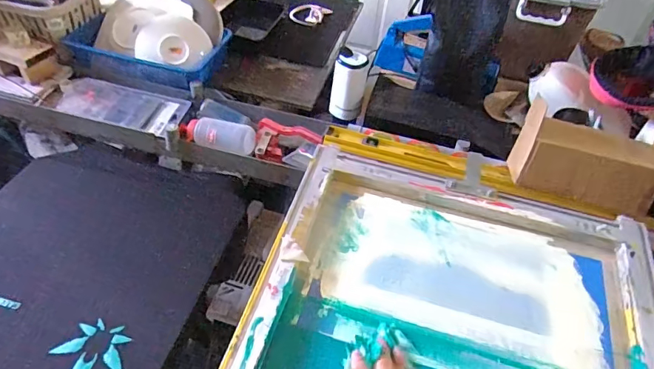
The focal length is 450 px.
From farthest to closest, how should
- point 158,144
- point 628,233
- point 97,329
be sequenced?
point 158,144 → point 628,233 → point 97,329

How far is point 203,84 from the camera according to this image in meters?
0.959

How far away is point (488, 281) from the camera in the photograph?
0.653 meters

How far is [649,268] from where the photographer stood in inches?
25.45

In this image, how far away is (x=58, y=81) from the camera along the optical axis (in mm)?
956

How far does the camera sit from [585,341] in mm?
596

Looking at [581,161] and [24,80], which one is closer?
[581,161]

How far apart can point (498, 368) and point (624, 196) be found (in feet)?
1.324

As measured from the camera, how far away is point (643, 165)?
72.6cm

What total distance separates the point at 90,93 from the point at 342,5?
833 millimetres

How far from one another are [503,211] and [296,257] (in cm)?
33.8

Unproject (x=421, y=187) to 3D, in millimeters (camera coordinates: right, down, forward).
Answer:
(155, 5, 734)

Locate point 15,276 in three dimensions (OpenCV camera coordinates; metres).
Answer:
(-0.496, 0.146, 0.714)

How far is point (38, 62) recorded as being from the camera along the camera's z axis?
93.2 centimetres

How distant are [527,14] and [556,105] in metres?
0.251

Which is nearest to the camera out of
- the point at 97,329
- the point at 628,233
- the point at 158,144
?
the point at 97,329

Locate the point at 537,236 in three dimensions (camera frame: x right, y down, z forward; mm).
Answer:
(331, 82, 704)

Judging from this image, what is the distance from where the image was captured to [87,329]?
600mm

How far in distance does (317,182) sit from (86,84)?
1.952ft

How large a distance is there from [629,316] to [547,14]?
70.9 centimetres

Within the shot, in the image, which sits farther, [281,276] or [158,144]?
[158,144]

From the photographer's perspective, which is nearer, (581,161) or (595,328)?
(595,328)

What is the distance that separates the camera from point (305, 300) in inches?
24.19
